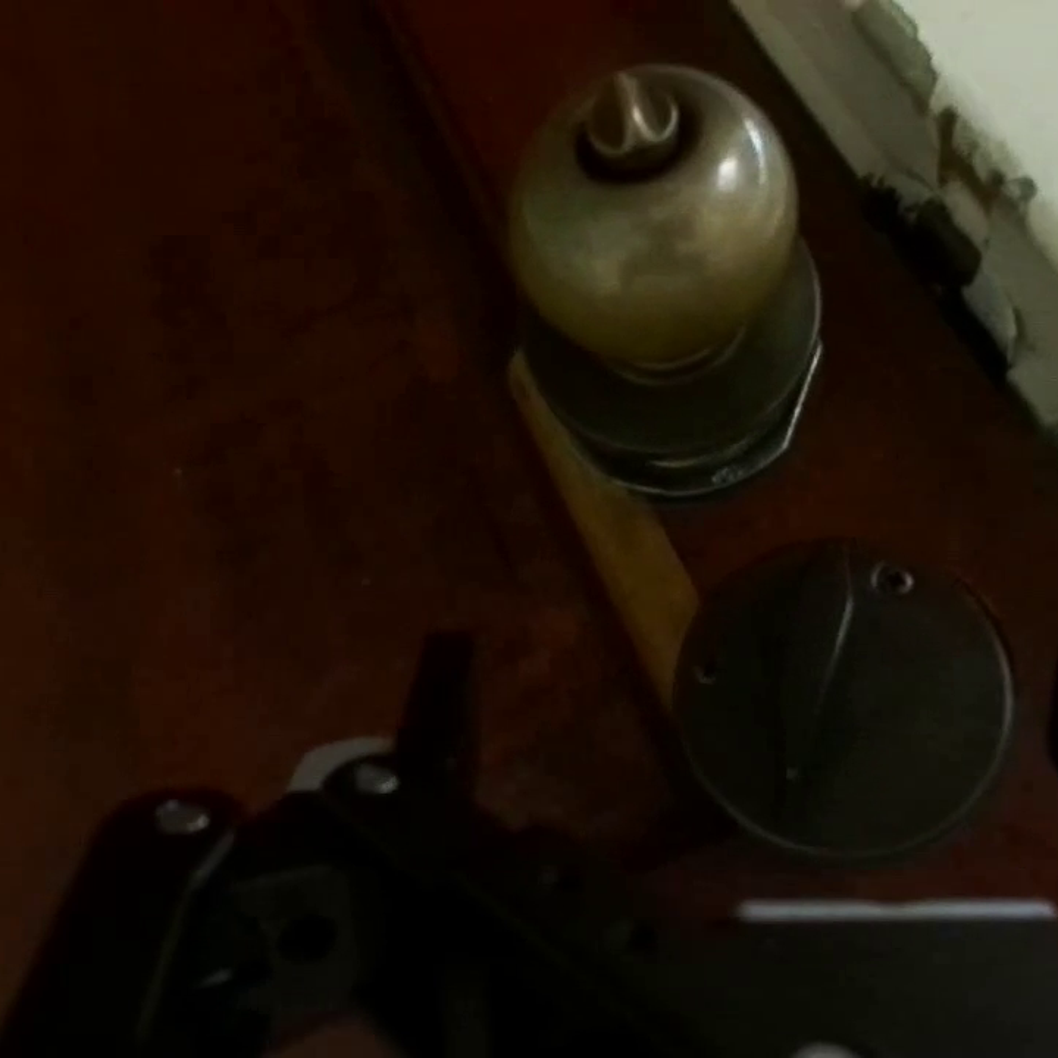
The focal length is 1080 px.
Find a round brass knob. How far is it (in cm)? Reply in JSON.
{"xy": [657, 188], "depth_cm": 18.3}
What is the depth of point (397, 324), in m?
0.292
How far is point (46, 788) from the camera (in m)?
0.268
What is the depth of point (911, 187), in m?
0.249
